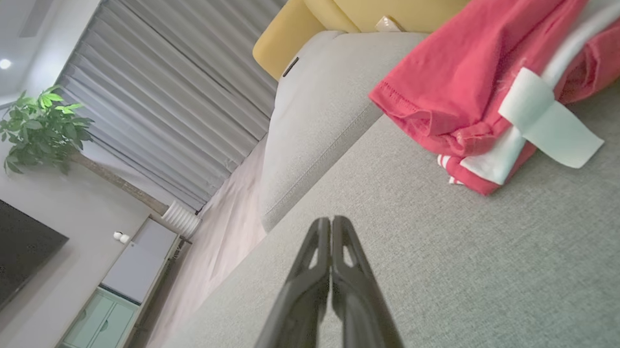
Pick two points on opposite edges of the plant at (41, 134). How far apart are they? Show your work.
Real size ≈ 78.2 cm
Edges: (11, 172), (67, 104)
Size in the image = √((67 − 11)² + (172 − 104)²) = 88 px
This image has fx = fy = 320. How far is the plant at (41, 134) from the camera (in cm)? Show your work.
Depth = focal length × real size ÷ size in the image = 320 × 78.2 ÷ 88 = 284.4 cm
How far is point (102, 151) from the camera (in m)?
3.711
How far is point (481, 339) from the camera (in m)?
0.153
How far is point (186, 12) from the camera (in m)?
3.207
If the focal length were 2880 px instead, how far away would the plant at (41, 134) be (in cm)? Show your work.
Depth = focal length × real size ÷ size in the image = 2880 × 78.2 ÷ 88 = 2559.3 cm
